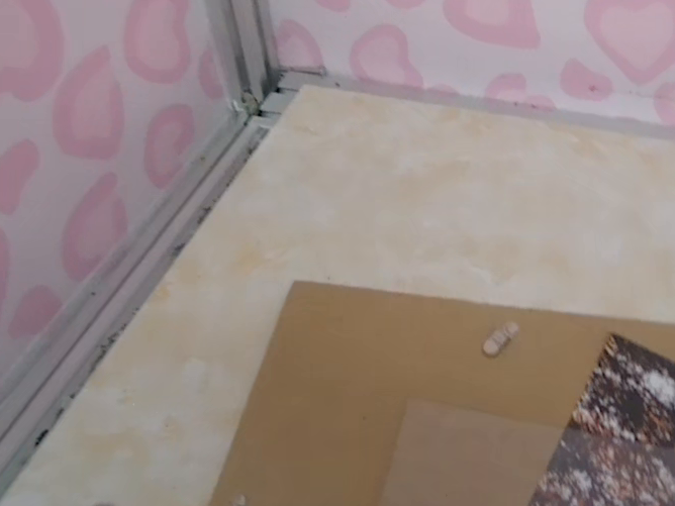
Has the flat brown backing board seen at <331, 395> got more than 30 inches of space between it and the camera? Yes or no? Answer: No.
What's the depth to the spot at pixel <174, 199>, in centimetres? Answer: Roughly 50.8 centimetres.
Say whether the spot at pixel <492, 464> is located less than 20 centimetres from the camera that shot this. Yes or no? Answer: No.
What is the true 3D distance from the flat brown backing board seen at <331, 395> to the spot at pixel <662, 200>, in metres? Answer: Roughly 0.221 metres.
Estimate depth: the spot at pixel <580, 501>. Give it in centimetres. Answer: Roughly 28.1 centimetres.
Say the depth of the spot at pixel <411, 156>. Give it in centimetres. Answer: Roughly 44.4 centimetres.
